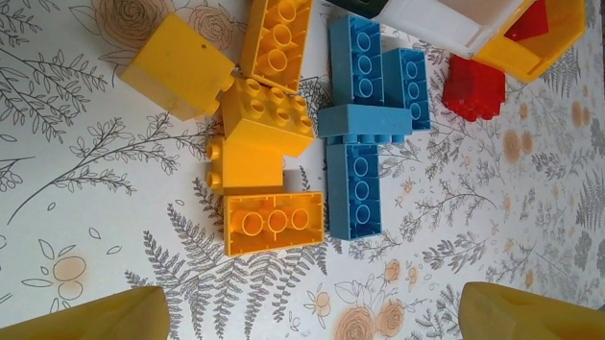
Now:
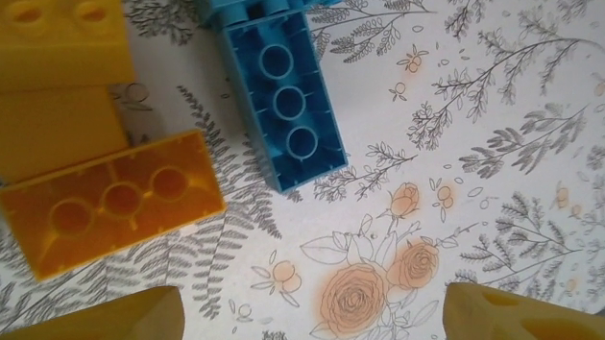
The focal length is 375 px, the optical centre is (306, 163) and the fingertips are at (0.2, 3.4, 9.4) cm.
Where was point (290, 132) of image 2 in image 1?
[359, 207]
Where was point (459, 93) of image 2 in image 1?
[427, 211]
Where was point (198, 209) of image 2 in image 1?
[309, 238]
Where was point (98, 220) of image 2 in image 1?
[263, 229]
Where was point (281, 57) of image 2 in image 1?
[363, 165]
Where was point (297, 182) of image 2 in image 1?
[357, 236]
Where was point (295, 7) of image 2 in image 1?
[374, 142]
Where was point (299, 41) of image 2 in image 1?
[371, 159]
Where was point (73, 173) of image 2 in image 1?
[261, 198]
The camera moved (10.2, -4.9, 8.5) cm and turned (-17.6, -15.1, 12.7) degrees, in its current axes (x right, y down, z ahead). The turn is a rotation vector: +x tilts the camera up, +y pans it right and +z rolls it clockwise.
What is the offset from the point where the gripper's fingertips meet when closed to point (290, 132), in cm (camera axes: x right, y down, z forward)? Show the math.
Match in image 1: (359, 207)
Lens distortion: small
Corrected for the turn = (359, 207) rotated by (17.6, 15.1, -12.7) degrees = (464, 64)
Disparity in x = 464 - 290 = 174 px
Pixels from centre = 464 - 306 = 158 px
Depth = (focal length * move right - pixels from centre * move ahead) / disparity = (375 * 10.2 - 158 * 8.5) / 174 = (3825 - 1343) / 174 = 2482 / 174 = 14.3 cm
Right of the camera = (x - centre x) * depth / focal length = (290 - 306) * 14.3 / 375 = -0.6 cm
Down from the camera = (y - centre y) * depth / focal length = (132 - 163) * 14.3 / 375 = -1.2 cm
Offset = (right, down, depth) - fingertips = (-0.6, -1.2, 14.3) - (0.2, 3.4, 9.4) = (-0.8, -4.6, 4.9) cm
If I closed now, would that point be between the fingertips? no
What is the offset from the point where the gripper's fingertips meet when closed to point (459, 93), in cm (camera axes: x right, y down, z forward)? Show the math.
Match in image 1: (427, 211)
Lens distortion: small
Corrected for the turn = (427, 211) rotated by (17.6, 15.1, -12.7) degrees = (549, 49)
Disparity in x = 549 - 459 = 90 px
Pixels from centre = 549 - 306 = 243 px
Depth = (focal length * move right - pixels from centre * move ahead) / disparity = (375 * 10.2 - 243 * 8.5) / 90 = (3825 - 2065.5) / 90 = 1759.5 / 90 = 19.6 cm
Right of the camera = (x - centre x) * depth / focal length = (459 - 306) * 19.6 / 375 = 8.0 cm
Down from the camera = (y - centre y) * depth / focal length = (93 - 163) * 19.6 / 375 = -3.7 cm
Offset = (right, down, depth) - fingertips = (8.0, -3.7, 19.6) - (0.2, 3.4, 9.4) = (7.8, -7.1, 10.2) cm
If I closed now, would that point be between the fingertips? no
